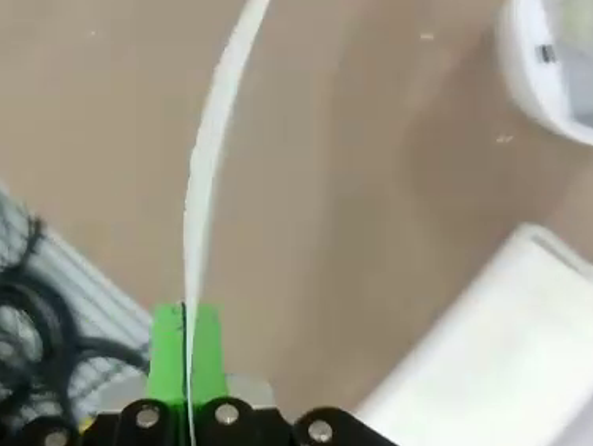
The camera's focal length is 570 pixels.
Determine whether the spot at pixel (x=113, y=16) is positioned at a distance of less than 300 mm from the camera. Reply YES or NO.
NO.
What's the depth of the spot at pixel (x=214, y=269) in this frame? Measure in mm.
556 mm.
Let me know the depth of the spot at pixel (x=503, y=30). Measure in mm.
420 mm.
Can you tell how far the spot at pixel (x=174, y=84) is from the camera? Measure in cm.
52.4 cm.
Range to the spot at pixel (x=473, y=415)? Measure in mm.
518 mm.
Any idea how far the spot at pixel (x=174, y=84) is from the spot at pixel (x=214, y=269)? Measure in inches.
7.2 in.
